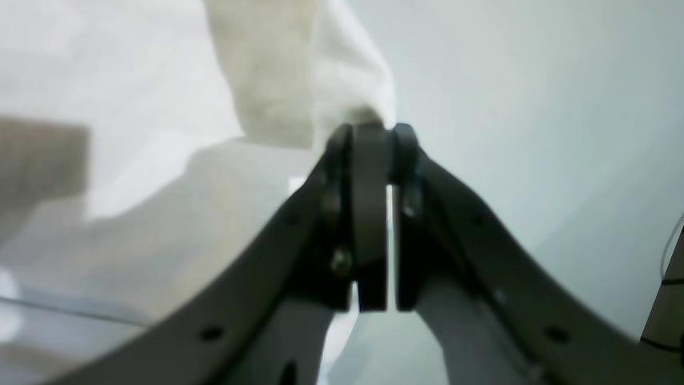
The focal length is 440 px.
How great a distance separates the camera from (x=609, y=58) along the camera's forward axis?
10.11 inches

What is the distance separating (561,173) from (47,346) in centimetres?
26.2

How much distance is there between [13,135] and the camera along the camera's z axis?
0.154 meters

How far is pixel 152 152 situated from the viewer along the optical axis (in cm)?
16.8

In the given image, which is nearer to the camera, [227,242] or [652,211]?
[227,242]

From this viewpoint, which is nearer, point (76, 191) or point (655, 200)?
point (76, 191)

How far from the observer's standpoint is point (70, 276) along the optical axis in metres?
0.167

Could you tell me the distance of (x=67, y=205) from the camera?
163 millimetres

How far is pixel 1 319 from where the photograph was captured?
163mm

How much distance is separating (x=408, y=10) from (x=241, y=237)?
0.121 m

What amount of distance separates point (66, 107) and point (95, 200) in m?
0.032

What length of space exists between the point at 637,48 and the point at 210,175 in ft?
0.914

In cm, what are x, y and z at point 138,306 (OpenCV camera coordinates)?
(-7.4, 4.2, 17.8)

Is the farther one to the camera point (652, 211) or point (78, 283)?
point (652, 211)

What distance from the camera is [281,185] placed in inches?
7.44

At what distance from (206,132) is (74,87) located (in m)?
0.042

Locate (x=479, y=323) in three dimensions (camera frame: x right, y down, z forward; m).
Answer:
(0.021, 0.020, 0.066)

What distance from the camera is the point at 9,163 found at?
0.155 m

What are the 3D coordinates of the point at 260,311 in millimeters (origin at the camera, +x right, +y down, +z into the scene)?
(-11, 17, 65)

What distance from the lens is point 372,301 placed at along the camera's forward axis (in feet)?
0.329

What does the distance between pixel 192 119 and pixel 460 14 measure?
0.425ft
